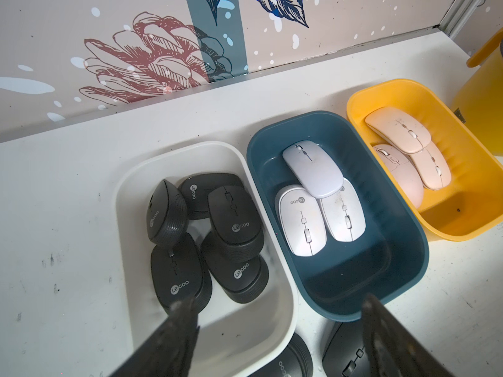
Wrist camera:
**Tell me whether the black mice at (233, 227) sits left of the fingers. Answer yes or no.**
Yes.

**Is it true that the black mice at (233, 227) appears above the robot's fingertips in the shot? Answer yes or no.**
Yes.

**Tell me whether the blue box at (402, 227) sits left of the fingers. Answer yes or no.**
No.

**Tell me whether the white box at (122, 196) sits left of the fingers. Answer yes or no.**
Yes.

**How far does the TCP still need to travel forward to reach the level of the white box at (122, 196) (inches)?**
6.3

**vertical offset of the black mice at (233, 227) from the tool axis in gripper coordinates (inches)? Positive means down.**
2.6

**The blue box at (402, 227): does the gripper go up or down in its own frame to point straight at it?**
down

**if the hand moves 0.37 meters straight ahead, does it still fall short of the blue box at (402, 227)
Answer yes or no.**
No.

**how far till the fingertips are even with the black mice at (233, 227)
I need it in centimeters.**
13.5

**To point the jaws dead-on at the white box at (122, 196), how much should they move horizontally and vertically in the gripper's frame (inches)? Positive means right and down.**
[-7.5, 1.6]

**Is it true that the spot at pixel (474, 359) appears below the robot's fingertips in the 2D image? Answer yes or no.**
Yes.

